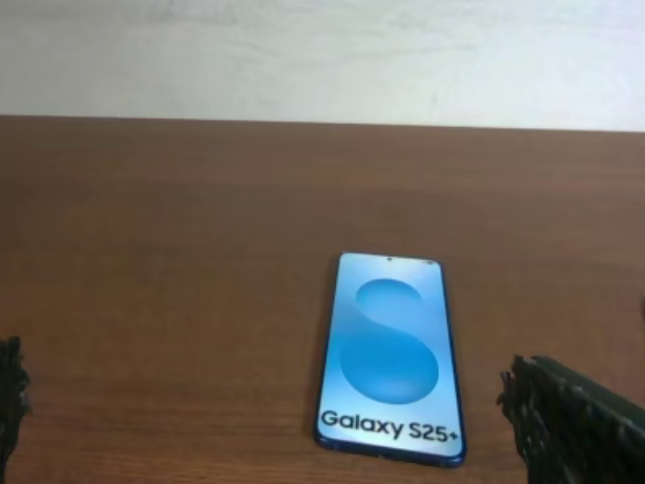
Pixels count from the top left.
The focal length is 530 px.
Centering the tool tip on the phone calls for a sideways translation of 6.2 cm to the right.
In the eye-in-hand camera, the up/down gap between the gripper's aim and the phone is 15.5 cm down.
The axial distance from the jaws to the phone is 13.6 cm.
